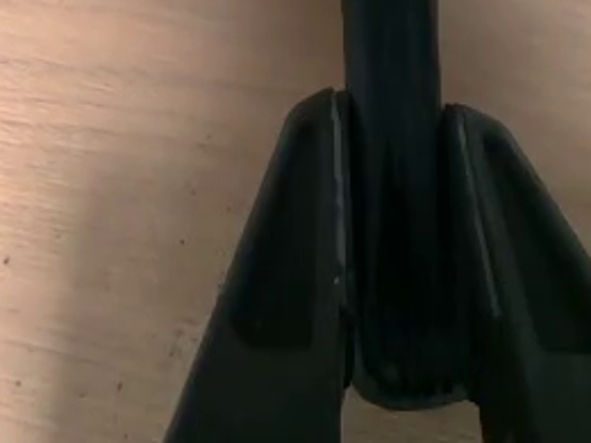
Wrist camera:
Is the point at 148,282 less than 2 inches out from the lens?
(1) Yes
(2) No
(2) No
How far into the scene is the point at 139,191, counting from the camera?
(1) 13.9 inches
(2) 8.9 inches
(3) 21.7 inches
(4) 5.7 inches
(4) 5.7 inches
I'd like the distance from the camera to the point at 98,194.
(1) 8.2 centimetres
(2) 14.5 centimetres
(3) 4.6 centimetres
(2) 14.5 centimetres
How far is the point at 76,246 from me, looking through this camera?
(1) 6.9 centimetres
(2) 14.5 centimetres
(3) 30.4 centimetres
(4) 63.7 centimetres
(2) 14.5 centimetres
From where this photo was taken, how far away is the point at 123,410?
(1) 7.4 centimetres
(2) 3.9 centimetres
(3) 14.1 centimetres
(3) 14.1 centimetres
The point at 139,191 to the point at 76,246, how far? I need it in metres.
0.016 metres.
